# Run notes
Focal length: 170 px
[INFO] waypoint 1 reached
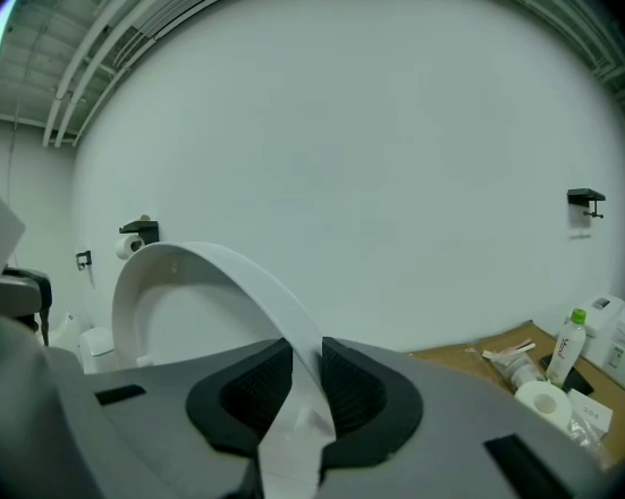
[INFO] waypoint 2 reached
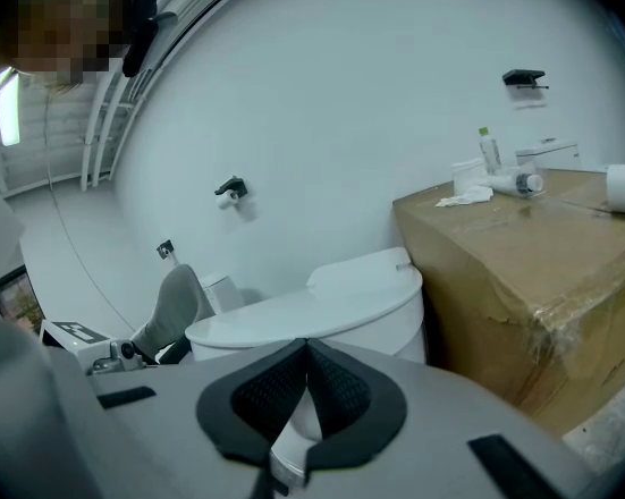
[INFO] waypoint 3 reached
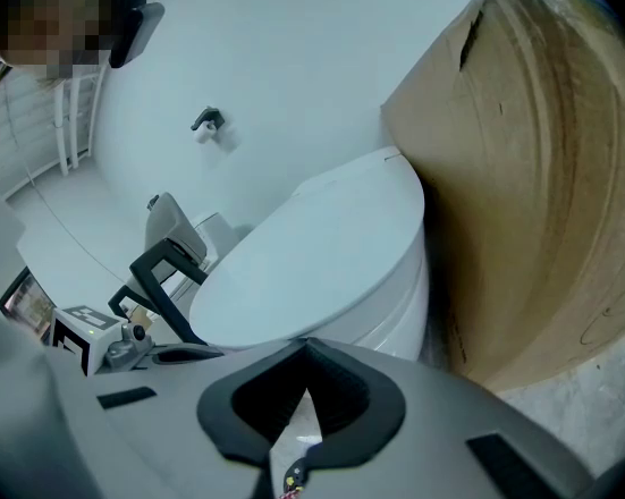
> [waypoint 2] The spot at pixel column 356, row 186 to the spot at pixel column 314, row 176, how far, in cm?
21.5 cm.
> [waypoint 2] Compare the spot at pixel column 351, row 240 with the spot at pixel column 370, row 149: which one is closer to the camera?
The spot at pixel column 370, row 149.
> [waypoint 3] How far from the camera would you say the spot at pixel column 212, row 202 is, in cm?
116.2 cm.
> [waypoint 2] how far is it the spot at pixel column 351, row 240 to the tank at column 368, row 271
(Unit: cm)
33.2 cm.
